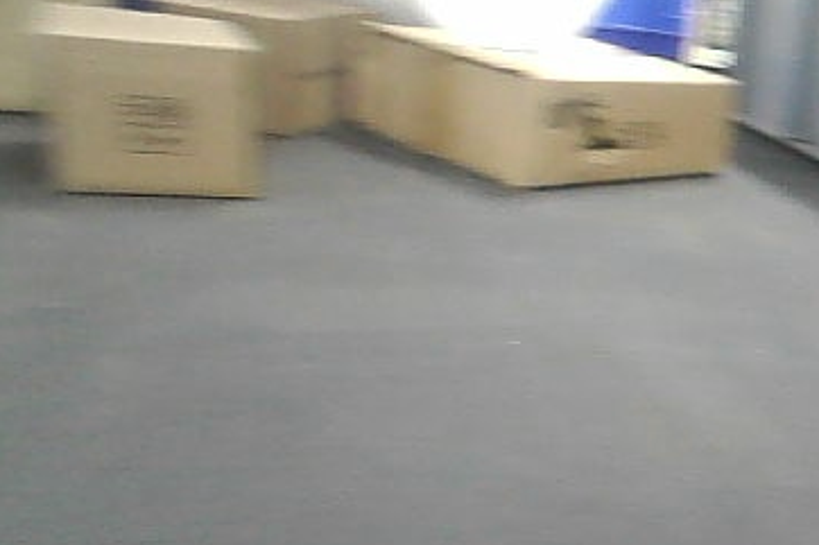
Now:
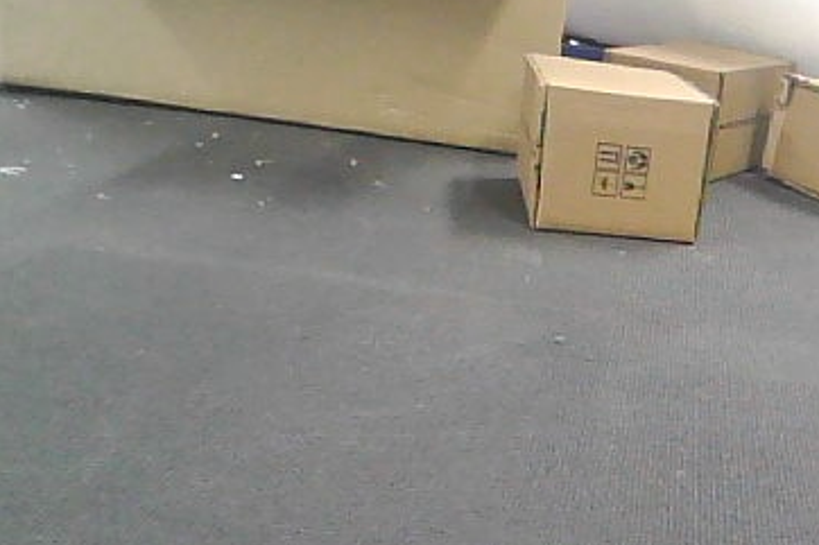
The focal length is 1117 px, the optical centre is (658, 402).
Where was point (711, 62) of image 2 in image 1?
[280, 10]
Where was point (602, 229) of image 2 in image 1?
[143, 189]
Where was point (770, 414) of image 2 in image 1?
[290, 366]
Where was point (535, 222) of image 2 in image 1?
[60, 185]
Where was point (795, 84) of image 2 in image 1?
[367, 32]
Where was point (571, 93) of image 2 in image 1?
[80, 41]
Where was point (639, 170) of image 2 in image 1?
[176, 123]
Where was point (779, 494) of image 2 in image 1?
[275, 444]
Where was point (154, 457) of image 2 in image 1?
out of view
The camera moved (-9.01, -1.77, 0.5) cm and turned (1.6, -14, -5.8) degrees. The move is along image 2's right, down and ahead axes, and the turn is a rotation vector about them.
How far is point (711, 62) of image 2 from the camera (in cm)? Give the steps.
In image 1: (280, 10)
Lens distortion: small
With the camera's turn undone = (280, 10) rotated by (-1.6, 14, 5.8) degrees = (605, 41)
Shift in x = 605 - 711 = -106 px
Pixels from centre = 605 - 658 = -53 px
Depth = (focal length · move right - pixels from centre · move ahead) / shift = (1117 · (-9.01) - (-53) · 0.5) / (-106) = (-10064.17 - (-26.5)) / (-106) = -10037.67 / (-106) = 94.7 cm
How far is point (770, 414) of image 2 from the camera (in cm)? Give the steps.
In image 1: (290, 366)
Lens distortion: small
With the camera's turn undone = (290, 366) rotated by (-1.6, 14, 5.8) degrees = (579, 376)
Shift in x = 579 - 770 = -191 px
Pixels from centre = 579 - 658 = -79 px
Depth = (focal length · move right - pixels from centre · move ahead) / shift = (1117 · (-9.01) - (-79) · 0.5) / (-191) = (-10064.17 - (-39.5)) / (-191) = -10024.67 / (-191) = 52.5 cm
